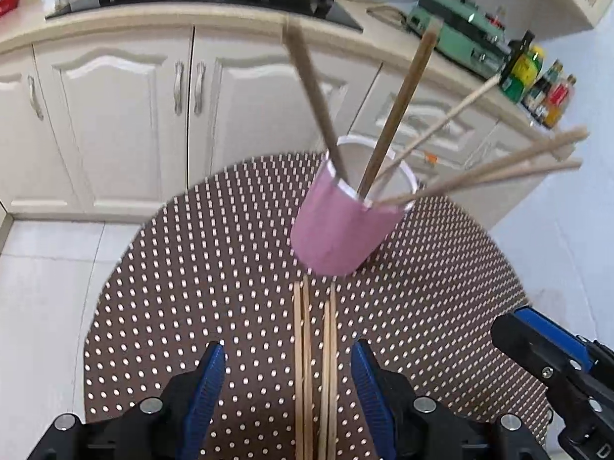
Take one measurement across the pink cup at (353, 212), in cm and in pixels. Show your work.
Physical span ≈ 7.1 cm
Opposite edges: (312, 183), (386, 236)
Span in the image = √((386 − 312)² + (236 − 183)²) = 91 px
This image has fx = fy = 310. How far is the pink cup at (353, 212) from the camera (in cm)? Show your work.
Depth = focal length × physical span / span in the image = 310 × 7.1 / 91 = 24.2 cm
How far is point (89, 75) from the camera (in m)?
0.465
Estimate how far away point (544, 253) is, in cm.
81.3
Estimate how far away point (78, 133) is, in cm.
60.1
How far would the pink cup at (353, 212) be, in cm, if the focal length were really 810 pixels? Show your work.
Depth = focal length × physical span / span in the image = 810 × 7.1 / 91 = 63.2 cm
